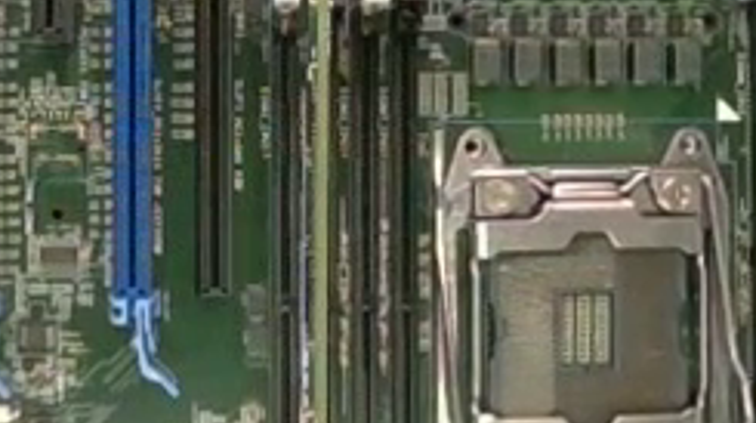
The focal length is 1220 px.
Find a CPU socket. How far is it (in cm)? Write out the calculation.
Position in the image: (590, 378)
Endpoints: (439, 330), (735, 330)
Size in the image = 735 - 439 = 296 px
True size ≈ 7.7 cm
Distance from the camera = focal length · true size / size in the image = 1220 · 7.7 / 296 = 31.7 cm
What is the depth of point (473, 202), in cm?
31.2
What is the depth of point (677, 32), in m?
0.318
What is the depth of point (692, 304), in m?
0.313
